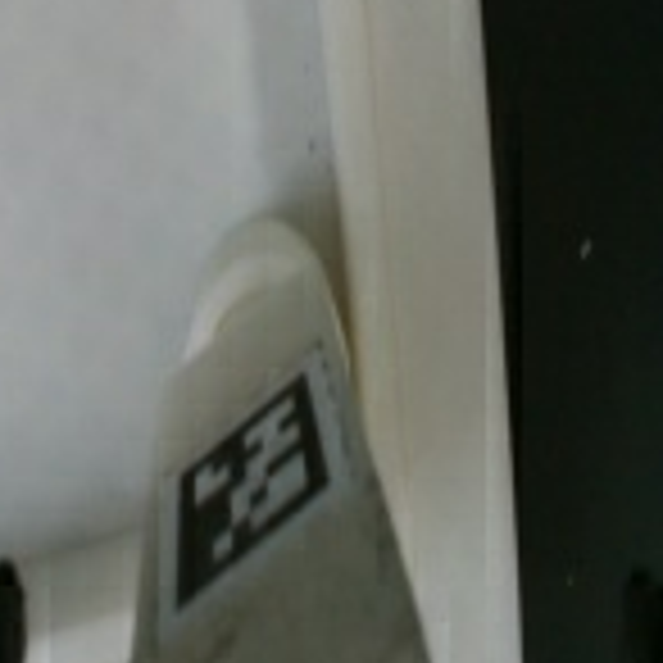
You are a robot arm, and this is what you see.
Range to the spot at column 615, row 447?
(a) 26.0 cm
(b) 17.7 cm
b
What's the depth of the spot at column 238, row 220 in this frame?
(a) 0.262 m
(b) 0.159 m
b
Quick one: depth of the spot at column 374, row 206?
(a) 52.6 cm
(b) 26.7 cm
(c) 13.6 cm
c
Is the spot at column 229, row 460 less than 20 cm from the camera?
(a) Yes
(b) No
a
